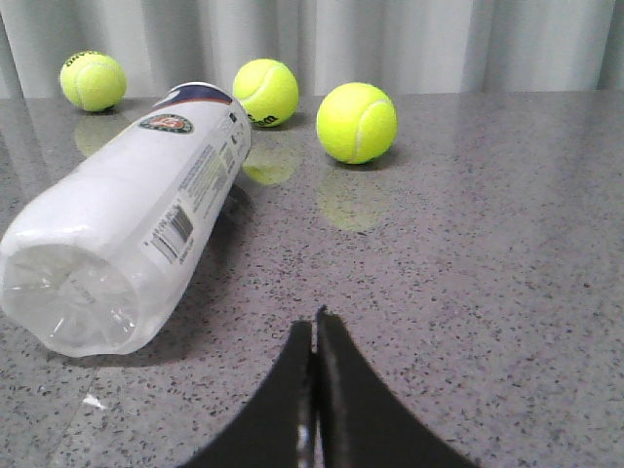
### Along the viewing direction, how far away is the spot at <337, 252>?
About 290 mm from the camera.

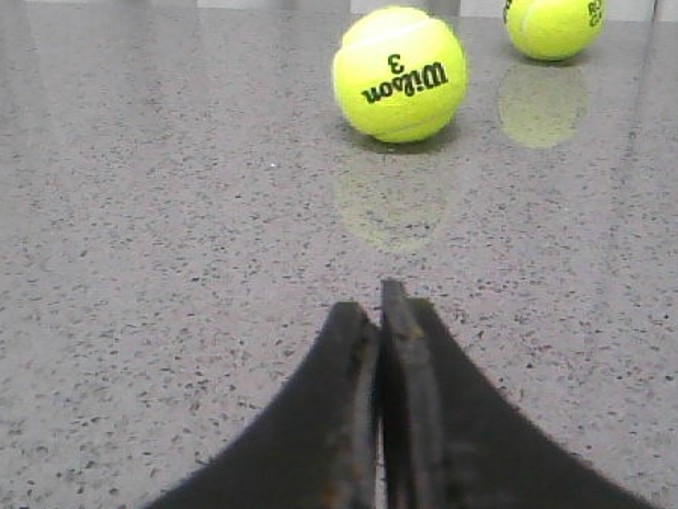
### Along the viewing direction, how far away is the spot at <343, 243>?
About 304 mm from the camera.

